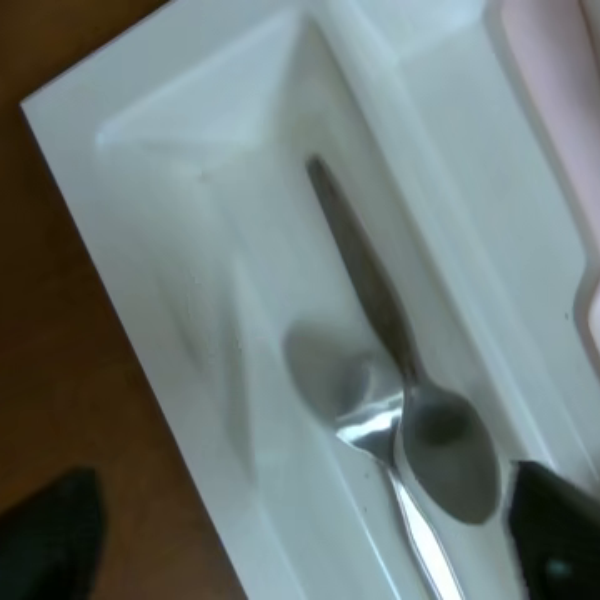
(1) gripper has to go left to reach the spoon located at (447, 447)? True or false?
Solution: false
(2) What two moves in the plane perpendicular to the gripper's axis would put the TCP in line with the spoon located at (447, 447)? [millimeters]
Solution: right: 47mm, down: 51mm
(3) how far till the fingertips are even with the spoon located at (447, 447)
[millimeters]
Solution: approx. 70mm
